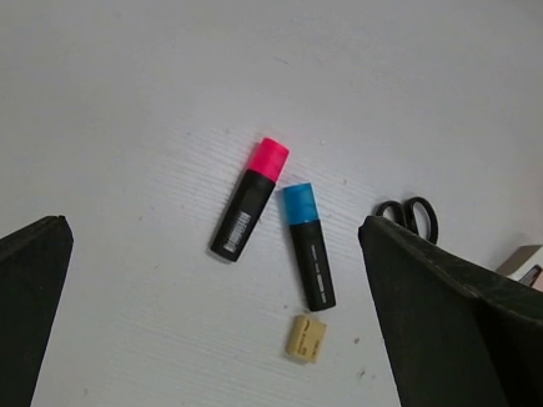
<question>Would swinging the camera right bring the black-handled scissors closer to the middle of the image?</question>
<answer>yes</answer>
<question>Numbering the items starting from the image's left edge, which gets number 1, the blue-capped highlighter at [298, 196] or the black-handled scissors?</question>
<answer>the blue-capped highlighter</answer>
